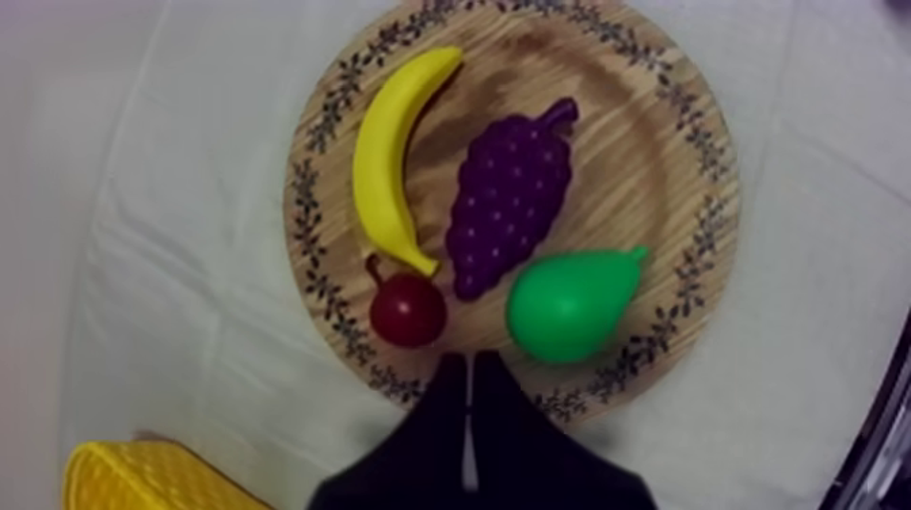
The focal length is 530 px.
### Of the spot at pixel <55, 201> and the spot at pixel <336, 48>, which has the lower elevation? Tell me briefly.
It's the spot at pixel <336, 48>.

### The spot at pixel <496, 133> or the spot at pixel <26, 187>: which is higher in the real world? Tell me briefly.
The spot at pixel <26, 187> is higher.

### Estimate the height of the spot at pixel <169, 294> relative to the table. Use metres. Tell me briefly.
It's 0.000 m up.

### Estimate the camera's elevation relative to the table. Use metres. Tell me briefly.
The camera is at 0.357 m.

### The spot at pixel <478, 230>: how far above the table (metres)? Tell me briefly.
Its height is 0.047 m.

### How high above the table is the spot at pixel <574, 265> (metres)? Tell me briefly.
It's 0.049 m up.

